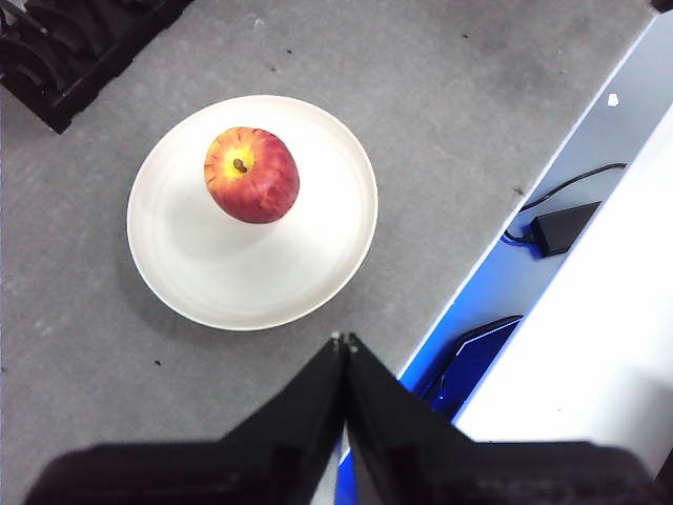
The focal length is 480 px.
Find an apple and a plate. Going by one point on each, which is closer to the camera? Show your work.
Apple: at (250, 174), depth ≈ 33.2 cm
Plate: at (232, 274), depth ≈ 38.2 cm
Depths: 33.2 < 38.2
Closer to the camera: apple
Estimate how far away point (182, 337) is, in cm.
37.5
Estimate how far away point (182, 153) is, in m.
0.409
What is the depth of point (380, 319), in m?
0.370
